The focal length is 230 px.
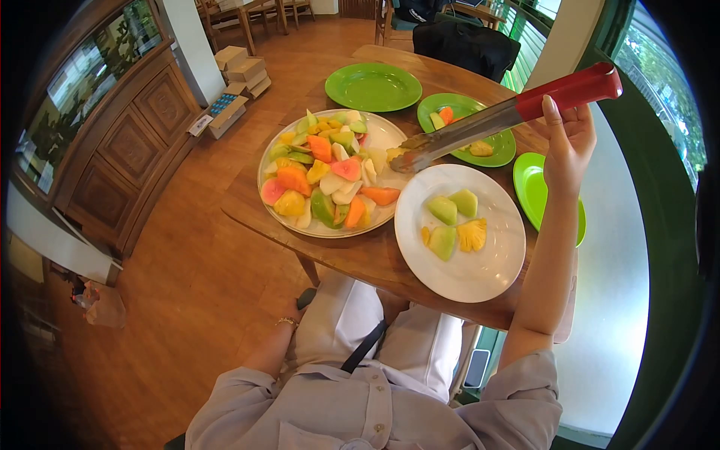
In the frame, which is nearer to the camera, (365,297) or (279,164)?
(279,164)

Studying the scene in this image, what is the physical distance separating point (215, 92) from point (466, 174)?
2.181 meters

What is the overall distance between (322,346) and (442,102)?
1.880ft

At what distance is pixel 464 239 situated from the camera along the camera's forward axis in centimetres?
32.0

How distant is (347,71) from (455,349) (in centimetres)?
71.1

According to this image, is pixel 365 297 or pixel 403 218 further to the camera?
pixel 365 297

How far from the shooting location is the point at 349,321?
463 mm

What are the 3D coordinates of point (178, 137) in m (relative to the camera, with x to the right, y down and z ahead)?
(-1.411, -0.657, 1.263)

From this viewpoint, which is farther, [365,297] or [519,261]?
[365,297]

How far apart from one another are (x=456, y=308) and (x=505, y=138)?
369mm

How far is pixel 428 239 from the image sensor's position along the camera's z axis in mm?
320

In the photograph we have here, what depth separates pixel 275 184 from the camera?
328mm

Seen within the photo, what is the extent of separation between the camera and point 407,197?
322 millimetres

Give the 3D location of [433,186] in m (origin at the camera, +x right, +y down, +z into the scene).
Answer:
(0.113, -0.057, 0.350)

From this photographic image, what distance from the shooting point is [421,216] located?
1.090 ft

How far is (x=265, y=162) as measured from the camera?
0.358 m

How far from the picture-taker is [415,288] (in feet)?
0.977

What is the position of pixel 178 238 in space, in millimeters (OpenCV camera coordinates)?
(-1168, 102, 1130)

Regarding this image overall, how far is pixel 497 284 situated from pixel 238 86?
208.3cm

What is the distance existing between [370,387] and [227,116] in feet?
5.823

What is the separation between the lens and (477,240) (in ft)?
1.032
